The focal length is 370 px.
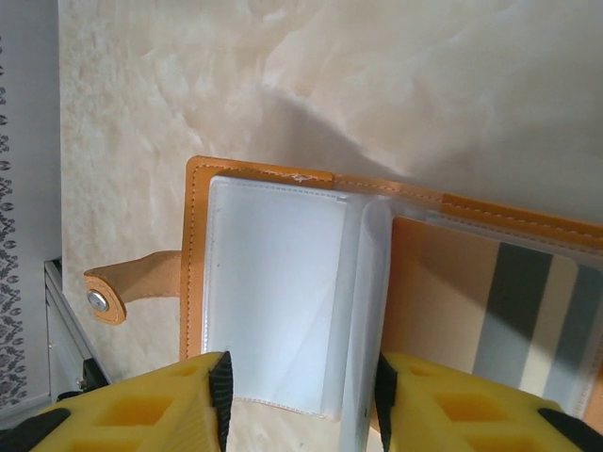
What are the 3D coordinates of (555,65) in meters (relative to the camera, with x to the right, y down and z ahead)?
(0.066, -0.043, 0.096)

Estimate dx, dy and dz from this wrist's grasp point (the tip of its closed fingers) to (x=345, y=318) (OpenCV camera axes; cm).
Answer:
(1.4, -0.5, 3.3)

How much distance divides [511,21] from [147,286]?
0.488ft

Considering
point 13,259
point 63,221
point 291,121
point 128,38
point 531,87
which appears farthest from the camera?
point 13,259

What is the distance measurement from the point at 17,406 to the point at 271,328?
0.75m

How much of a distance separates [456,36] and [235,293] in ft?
0.37

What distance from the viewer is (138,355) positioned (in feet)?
1.09

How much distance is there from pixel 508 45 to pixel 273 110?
9.9 centimetres

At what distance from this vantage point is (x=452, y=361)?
108mm

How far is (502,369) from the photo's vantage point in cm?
10.0

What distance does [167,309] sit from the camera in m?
0.28

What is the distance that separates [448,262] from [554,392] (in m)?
0.04

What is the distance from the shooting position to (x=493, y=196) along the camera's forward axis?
0.11 meters

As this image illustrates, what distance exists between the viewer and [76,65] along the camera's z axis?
357 mm

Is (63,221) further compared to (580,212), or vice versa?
(63,221)

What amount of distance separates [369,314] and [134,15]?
0.900 ft

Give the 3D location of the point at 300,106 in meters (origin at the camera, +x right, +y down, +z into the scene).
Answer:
(-0.001, -0.053, 0.160)

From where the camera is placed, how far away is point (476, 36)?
0.11 meters

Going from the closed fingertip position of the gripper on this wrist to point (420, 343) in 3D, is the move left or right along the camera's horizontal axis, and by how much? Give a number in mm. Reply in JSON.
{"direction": "right", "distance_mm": 36}

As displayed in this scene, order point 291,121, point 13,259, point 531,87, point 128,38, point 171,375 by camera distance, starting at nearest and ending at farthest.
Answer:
point 171,375 → point 531,87 → point 291,121 → point 128,38 → point 13,259

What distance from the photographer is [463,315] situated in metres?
0.10

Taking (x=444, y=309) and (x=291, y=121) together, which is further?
(x=291, y=121)

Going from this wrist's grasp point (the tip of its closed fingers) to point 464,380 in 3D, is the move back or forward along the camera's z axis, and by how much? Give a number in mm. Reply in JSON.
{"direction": "back", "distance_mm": 21}

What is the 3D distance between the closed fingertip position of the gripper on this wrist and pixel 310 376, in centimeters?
4.8

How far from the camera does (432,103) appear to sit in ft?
0.39

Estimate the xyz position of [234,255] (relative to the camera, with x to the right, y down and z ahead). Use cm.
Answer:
(-2.5, 1.0, 13.8)

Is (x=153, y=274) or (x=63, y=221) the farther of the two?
(x=63, y=221)
